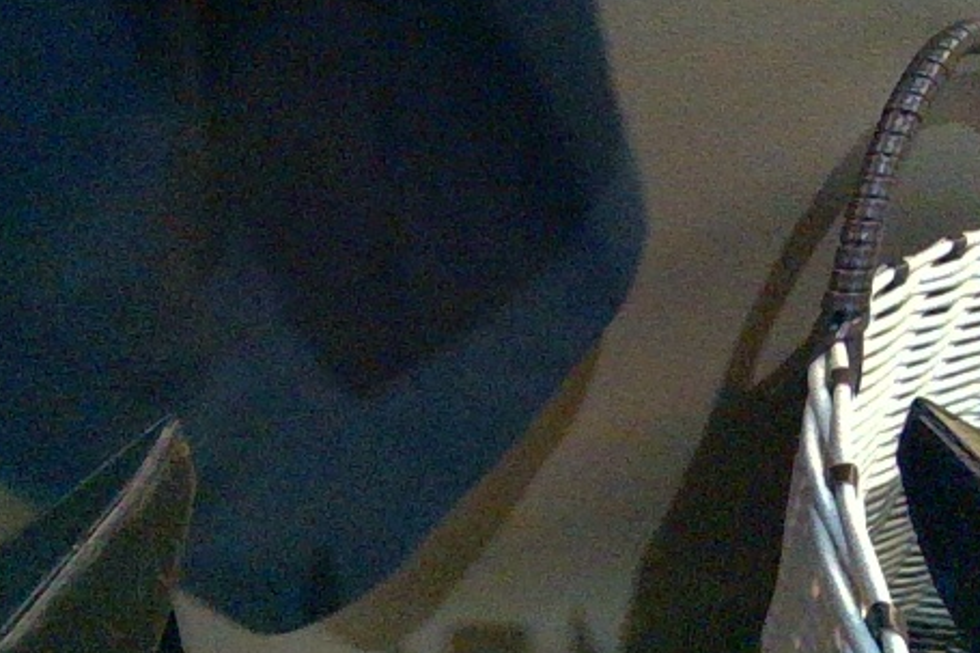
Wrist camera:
(1) Would you say the white wicker basket at pixel x=940, y=423 is less than 2.5 centimeters from the gripper's fingertips?
Solution: no
